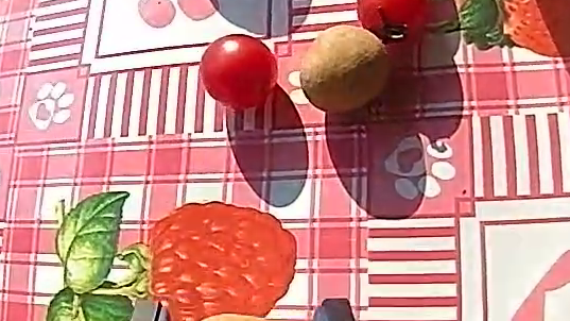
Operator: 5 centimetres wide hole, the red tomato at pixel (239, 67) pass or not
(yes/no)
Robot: Yes
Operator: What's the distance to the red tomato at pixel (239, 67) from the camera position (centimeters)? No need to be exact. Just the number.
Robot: 19
